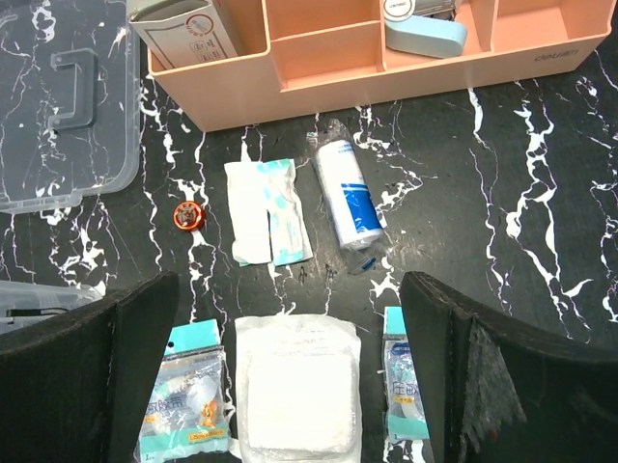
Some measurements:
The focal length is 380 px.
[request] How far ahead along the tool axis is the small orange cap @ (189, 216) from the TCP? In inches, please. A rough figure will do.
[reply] Roughly 5 inches.
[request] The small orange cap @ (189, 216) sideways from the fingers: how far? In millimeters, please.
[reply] Maybe 90 millimeters to the left.
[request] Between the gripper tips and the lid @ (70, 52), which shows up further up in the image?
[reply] In the image, the lid @ (70, 52) appears further up.
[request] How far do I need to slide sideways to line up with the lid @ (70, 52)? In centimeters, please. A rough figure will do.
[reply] It's 22 centimeters to the left.
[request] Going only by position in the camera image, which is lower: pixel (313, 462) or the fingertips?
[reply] In the camera image, pixel (313, 462) appears lower than the fingertips.
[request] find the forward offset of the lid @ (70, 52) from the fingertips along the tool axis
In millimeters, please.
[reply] Approx. 291 millimeters.
